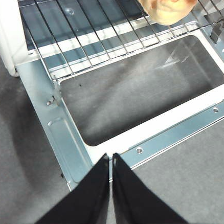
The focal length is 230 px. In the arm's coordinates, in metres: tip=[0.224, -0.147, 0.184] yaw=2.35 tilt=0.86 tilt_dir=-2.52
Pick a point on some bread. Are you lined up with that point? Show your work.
Bread: pixel (164, 0)
Going straight down, the gripper lands at: (87, 190)
Offset right in the image ≈ 0.069 m
Offset up in the image ≈ 0.188 m
Image right, in the arm's axes = (cos(yaw), sin(yaw)) = (cos(2.35), sin(2.35)) = (-0.703, 0.711)
Image up, in the arm's axes = (-sin(yaw), cos(yaw)) = (-0.711, -0.703)
Move = offset right × image right + offset up × image up = 0.069 × (-0.703, 0.711) + 0.188 × (-0.711, -0.703) = (-0.182, -0.083) m
Target = tip + move = (0.224, -0.147) + (-0.182, -0.083) = (0.042, -0.230) m
Length of the move = √((-0.182)² + (-0.083)²) = 0.200 m
Lined up (within 0.02 m)? 0.200 ≥ 0.02, so no
